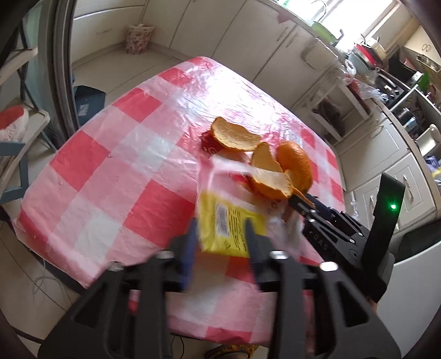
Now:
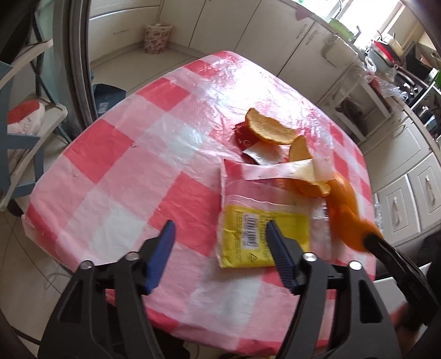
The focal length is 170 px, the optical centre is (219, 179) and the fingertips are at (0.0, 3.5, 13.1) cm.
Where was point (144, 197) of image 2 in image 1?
[119, 202]
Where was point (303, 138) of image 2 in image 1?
[266, 144]
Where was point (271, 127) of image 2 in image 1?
[237, 134]
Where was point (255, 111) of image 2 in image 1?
[222, 120]
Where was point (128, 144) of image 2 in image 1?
[105, 154]
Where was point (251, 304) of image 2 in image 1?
[216, 296]
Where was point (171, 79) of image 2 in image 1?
[145, 89]
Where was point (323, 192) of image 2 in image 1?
[285, 194]
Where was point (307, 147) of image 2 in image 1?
[270, 152]
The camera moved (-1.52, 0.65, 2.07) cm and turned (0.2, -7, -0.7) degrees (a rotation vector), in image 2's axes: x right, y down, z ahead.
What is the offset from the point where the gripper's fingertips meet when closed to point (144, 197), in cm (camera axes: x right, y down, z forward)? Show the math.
Match in image 1: (119, 202)
Lens distortion: too large to triangulate
Depth ≈ 12.6 cm
Right of the camera ≈ -6.0 cm
Down from the camera ≈ 1.4 cm
Offset = (right, down, depth) - fingertips = (-6.0, 1.4, 12.6) - (0.0, 3.5, 13.1) = (-6.0, -2.1, -0.5) cm
Would closing now pinch that exact spot? no
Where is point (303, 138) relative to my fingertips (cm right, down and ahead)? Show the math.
Match in image 1: (266, 144)
Lens distortion: too large to triangulate
Depth ≈ 19.8 cm
Right of the camera ≈ 10.9 cm
Down from the camera ≈ -5.4 cm
Offset = (right, down, depth) - fingertips = (10.9, -5.4, 19.8) - (0.0, 3.5, 13.1) = (10.9, -8.9, 6.7) cm
Would closing now pinch that exact spot? no
